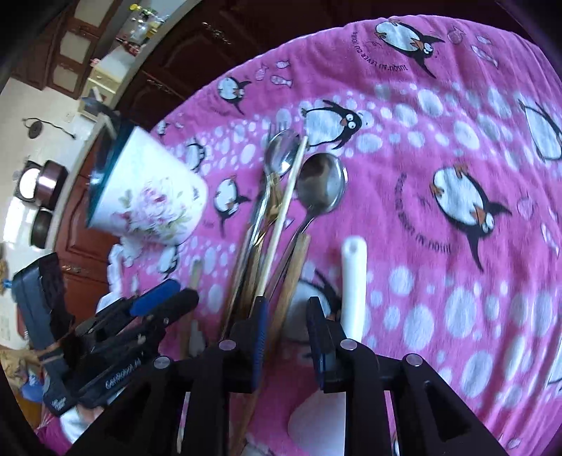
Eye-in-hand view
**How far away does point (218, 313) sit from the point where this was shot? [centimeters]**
16.7 centimetres

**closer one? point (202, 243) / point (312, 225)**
Point (312, 225)

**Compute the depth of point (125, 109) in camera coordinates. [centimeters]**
76.3 centimetres

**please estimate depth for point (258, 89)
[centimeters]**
17.9 centimetres

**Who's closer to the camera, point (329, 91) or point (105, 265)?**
Point (329, 91)

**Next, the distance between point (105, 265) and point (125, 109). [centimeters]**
86.1 centimetres

